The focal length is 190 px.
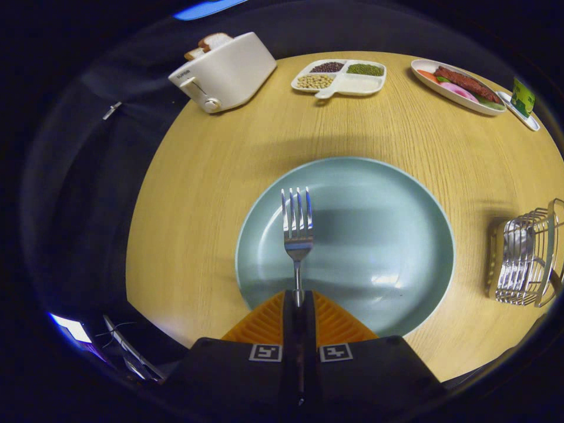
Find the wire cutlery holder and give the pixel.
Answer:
(531, 258)

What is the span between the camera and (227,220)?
0.249 m

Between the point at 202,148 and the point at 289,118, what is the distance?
17.8cm

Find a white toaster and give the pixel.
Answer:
(223, 73)

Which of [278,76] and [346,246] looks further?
[278,76]

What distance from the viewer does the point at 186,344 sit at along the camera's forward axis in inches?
8.50

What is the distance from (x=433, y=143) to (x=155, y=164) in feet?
1.878

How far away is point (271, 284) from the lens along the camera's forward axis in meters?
0.183

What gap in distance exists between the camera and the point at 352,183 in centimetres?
18.6

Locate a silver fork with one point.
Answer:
(298,226)

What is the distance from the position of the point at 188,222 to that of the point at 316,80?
0.349m

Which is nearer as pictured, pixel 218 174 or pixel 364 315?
pixel 364 315

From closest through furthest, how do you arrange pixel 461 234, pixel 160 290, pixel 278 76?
1. pixel 461 234
2. pixel 160 290
3. pixel 278 76

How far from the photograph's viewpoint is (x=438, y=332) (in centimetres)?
10.1

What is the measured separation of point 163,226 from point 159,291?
0.456ft

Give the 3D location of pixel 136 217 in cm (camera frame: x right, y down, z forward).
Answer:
(-36.9, 1.0, 38.2)

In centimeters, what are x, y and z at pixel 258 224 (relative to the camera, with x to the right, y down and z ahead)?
(-2.4, 1.5, 19.8)

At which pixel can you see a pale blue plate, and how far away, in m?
(390, 234), 0.159 m

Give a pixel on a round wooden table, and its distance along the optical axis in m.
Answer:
[203,194], 0.285 m

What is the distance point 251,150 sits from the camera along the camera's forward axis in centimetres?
27.4

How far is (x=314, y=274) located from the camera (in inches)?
6.93

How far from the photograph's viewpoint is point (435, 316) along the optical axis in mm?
113
